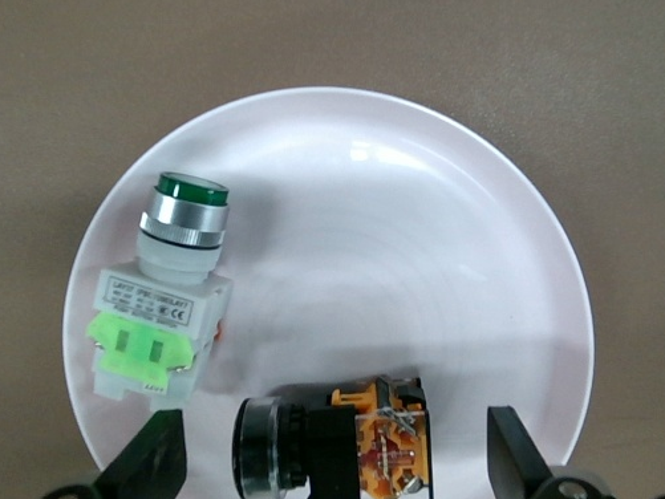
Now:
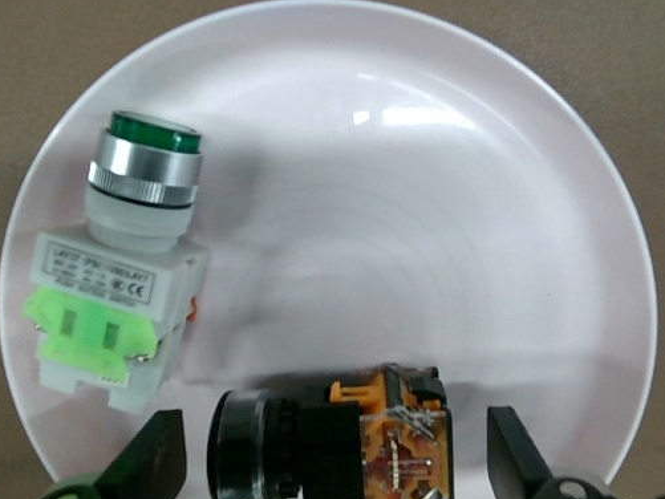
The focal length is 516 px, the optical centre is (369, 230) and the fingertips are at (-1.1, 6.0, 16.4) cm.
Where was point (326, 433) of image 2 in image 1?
[328, 431]
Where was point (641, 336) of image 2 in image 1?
[583, 344]
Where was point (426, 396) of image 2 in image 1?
[410, 400]
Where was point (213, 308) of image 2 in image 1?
[235, 329]
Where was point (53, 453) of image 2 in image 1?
[100, 449]
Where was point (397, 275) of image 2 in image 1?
[386, 300]
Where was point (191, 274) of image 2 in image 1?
[219, 301]
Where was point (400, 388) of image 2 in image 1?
[388, 394]
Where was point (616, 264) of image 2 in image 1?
[560, 289]
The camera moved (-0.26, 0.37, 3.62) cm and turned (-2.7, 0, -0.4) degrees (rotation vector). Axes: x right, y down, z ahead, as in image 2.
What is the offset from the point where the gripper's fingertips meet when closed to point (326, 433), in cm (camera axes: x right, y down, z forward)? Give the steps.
In image 1: (328, 431)
Lens distortion: small
With the camera's turn undone = (328, 431) rotated by (2.7, 0, 0.4) degrees = (327, 403)
Parallax in y = 403 - 433 = -30 px
Pixels from centre = 403 - 230 = 173 px
Depth = (focal length × move down - pixels from centre × move ahead) / parallax = (516 × 0.37 - 173 × 3.62) / (-30) = (190.92 - 626.26) / (-30) = -435.34 / (-30) = 14.5 cm
Right of the camera = (x - centre x) × depth / focal length = (326 - 369) × 14.5 / 516 = -1.2 cm
Down from the camera = (y - centre y) × depth / focal length = (433 - 230) × 14.5 / 516 = 5.7 cm
Offset = (right, down, depth) - fingertips = (-1.2, 5.7, 14.5) - (-1.1, 6.0, 16.4) = (-0.1, -0.3, -1.9) cm
Would closing now pinch that exact spot? yes
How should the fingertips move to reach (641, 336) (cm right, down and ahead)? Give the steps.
In image 1: (583, 344)
Lens distortion: small
With the camera's turn undone = (583, 344) rotated by (2.7, 0, 0.4) degrees = (580, 320)
Parallax in x = 580 - 641 = -61 px
Pixels from centre = 580 - 369 = 211 px
Depth = (focal length × move right - pixels from centre × move ahead) / parallax = (516 × (-0.26) - 211 × 3.62) / (-61) = (-134.16 - 763.82) / (-61) = -897.98 / (-61) = 14.7 cm
Right of the camera ≈ 7.9 cm
Down from the camera ≈ 3.1 cm
Offset = (right, down, depth) - fingertips = (7.9, 3.1, 14.7) - (-1.1, 6.0, 16.4) = (9.0, -2.9, -1.7) cm
Would closing now pinch that exact spot? no
